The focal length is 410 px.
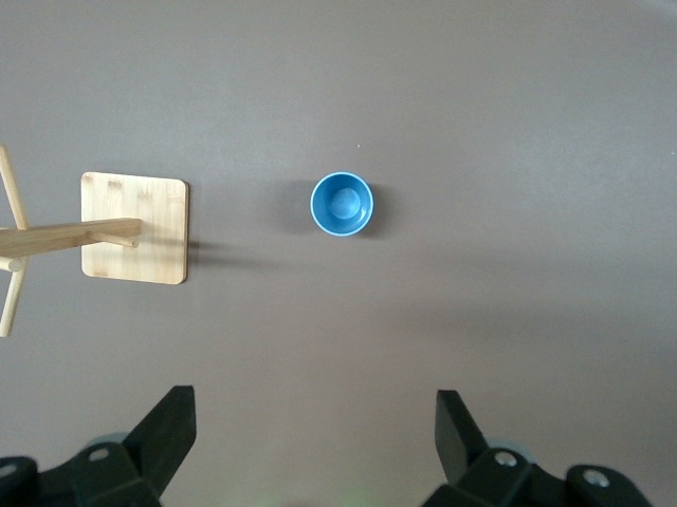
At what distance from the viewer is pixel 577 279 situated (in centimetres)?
62.0

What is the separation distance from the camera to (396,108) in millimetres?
591

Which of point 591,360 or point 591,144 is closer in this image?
point 591,144

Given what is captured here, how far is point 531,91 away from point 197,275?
0.564 m

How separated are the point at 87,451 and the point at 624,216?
27.77 inches

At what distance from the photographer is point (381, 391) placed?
65.4 centimetres

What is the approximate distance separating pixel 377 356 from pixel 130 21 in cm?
61.5

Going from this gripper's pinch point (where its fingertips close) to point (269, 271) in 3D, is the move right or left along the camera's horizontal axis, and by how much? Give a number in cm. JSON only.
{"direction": "left", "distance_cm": 10.1}

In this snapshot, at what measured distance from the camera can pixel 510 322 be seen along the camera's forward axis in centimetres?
63.2

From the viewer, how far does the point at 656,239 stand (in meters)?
0.608

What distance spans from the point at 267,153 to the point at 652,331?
648 mm

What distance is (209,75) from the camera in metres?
0.591

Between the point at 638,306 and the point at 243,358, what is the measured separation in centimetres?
61.8

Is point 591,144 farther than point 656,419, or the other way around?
point 656,419

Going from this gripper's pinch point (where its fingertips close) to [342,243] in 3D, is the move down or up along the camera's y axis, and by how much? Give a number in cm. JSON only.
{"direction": "up", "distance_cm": 8.4}

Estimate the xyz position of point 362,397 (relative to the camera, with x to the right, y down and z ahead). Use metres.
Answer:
(0.033, 0.224, 0.656)

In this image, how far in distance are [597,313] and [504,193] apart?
0.780 feet

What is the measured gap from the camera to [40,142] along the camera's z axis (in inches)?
24.08

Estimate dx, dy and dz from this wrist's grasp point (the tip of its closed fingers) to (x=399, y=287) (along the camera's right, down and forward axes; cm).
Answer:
(9.8, -1.7, 46.5)

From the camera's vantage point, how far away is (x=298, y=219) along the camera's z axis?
2.027 ft

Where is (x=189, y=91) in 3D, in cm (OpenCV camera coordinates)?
(-22.2, -24.4, 59.5)

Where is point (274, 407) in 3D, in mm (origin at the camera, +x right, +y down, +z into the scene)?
(-109, 242, 663)

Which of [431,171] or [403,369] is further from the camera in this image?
[403,369]

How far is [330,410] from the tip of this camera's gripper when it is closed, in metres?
0.530

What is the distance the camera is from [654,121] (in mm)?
584
